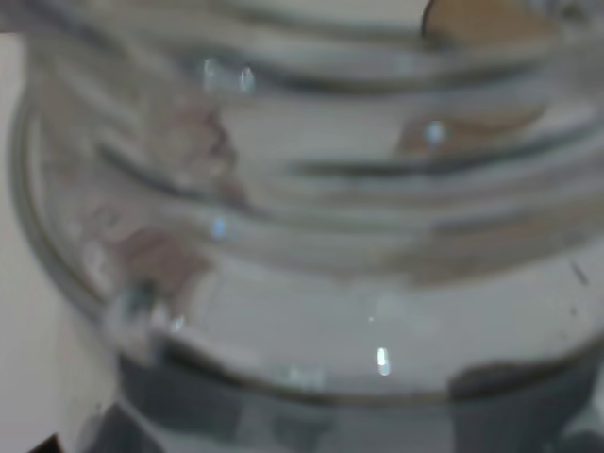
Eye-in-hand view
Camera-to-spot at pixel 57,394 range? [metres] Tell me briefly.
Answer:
The depth of the spot at pixel 57,394 is 0.256 metres.
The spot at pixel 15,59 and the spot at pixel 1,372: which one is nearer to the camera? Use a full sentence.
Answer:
For the spot at pixel 15,59 versus the spot at pixel 1,372, closer to the camera is the spot at pixel 1,372.
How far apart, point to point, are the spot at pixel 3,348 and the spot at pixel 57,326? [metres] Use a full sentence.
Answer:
Taking depth into account, the spot at pixel 3,348 and the spot at pixel 57,326 are 0.025 metres apart.
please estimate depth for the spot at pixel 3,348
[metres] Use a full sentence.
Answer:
The depth at the spot at pixel 3,348 is 0.267 metres.
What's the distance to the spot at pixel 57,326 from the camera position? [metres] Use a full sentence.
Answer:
The range from the camera to the spot at pixel 57,326 is 0.272 metres.
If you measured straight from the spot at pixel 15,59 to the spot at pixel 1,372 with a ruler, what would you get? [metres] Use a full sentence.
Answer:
The actual distance between the spot at pixel 15,59 and the spot at pixel 1,372 is close to 0.203 metres.
